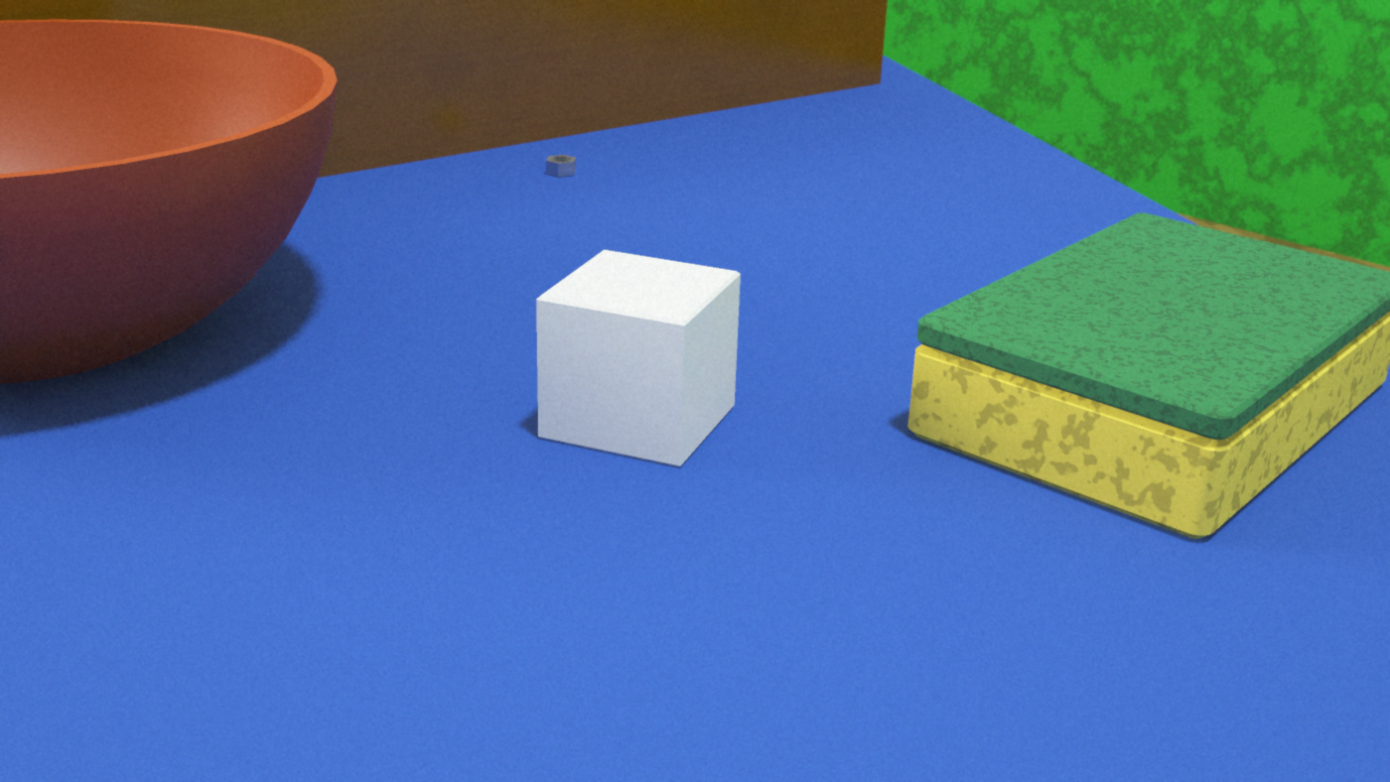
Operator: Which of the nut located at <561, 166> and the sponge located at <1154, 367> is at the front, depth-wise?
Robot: sponge
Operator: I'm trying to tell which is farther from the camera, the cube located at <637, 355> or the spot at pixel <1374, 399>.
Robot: spot at pixel <1374, 399>
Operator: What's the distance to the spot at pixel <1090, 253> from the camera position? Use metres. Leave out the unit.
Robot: 0.375
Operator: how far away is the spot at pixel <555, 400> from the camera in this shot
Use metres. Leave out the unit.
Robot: 0.331
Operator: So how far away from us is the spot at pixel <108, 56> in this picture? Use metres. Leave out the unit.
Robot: 0.433
